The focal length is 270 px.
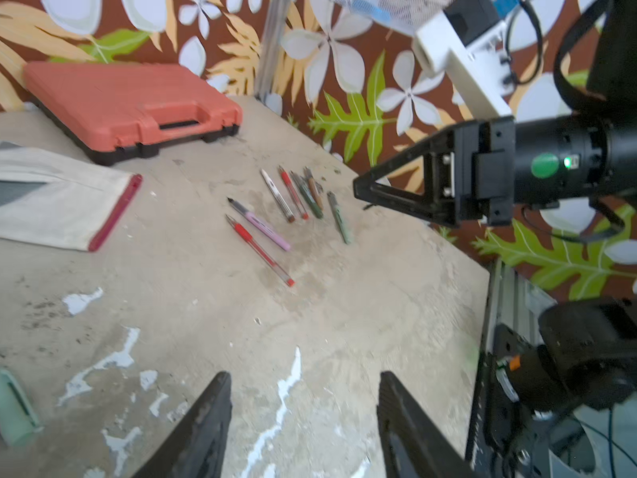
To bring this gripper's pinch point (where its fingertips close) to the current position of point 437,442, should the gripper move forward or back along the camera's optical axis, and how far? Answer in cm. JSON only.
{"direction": "back", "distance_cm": 2.9}

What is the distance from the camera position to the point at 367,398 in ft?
0.956

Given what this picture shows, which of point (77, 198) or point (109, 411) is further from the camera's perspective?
point (77, 198)

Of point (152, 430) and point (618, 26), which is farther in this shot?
point (152, 430)

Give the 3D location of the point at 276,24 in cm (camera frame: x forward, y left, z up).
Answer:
(66.2, 10.8, 50.6)

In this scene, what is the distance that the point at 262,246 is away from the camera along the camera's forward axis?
372mm

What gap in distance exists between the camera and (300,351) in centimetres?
29.5

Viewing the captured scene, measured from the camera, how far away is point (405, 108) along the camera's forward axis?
0.594 meters

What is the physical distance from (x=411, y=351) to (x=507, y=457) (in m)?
0.133

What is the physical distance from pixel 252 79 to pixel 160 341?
0.704 m

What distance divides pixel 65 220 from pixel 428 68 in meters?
0.376

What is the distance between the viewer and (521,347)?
1.417 ft

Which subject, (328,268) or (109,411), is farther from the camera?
(328,268)

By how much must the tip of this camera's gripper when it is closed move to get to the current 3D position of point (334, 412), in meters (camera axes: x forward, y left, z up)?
(0.173, -0.020, -0.111)

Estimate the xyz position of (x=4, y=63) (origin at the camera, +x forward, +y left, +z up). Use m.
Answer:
(0.351, 0.444, 0.232)

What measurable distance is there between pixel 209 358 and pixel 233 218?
0.192 m

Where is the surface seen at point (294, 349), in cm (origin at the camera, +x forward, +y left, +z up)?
(29.4, 2.7, -11.4)

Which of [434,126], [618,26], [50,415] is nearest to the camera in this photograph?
[618,26]

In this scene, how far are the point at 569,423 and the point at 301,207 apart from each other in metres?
0.464

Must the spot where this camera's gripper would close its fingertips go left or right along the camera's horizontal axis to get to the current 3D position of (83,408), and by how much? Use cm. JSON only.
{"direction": "left", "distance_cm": 17.6}

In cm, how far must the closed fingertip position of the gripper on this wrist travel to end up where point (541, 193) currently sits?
19.9

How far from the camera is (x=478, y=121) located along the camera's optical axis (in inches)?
6.92

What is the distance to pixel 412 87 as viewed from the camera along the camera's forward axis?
570 millimetres

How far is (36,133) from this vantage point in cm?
34.8

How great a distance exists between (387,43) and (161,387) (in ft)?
2.189

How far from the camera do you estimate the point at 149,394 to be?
0.218m

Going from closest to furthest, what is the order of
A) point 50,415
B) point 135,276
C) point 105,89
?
point 50,415 → point 135,276 → point 105,89
